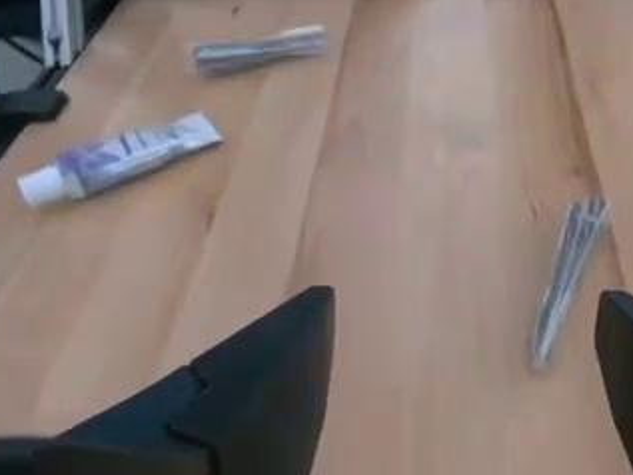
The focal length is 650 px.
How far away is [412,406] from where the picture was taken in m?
0.23

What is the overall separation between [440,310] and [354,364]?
0.130 feet

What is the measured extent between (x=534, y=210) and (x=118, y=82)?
29.1 centimetres

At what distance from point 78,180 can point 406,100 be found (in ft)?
0.57

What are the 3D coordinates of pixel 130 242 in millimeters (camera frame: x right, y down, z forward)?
(-86, 2, 326)

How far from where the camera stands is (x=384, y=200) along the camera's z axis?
0.30 metres

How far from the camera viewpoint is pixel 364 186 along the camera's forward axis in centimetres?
31.5

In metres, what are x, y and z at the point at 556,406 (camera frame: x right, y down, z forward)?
(0.082, 0.058, 0.215)

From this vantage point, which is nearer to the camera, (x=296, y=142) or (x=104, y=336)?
(x=104, y=336)

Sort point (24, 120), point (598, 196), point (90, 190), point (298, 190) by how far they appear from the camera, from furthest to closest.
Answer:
point (24, 120), point (90, 190), point (298, 190), point (598, 196)

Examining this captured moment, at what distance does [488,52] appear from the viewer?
37.2 centimetres

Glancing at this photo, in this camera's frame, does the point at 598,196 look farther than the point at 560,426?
Yes

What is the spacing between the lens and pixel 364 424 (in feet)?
0.75

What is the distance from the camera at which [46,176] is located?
349mm

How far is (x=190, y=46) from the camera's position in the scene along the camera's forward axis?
0.45 m

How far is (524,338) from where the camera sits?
236 mm

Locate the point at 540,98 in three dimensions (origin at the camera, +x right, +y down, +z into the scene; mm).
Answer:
(120, -74, 331)

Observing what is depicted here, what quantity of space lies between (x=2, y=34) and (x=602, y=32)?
449 mm

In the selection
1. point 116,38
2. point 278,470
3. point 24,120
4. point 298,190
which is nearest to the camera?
point 278,470

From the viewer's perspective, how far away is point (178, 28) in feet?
1.57

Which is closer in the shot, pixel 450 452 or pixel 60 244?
pixel 450 452

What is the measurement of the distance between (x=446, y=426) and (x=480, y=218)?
0.10 metres

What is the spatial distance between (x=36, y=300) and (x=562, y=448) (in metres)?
0.23
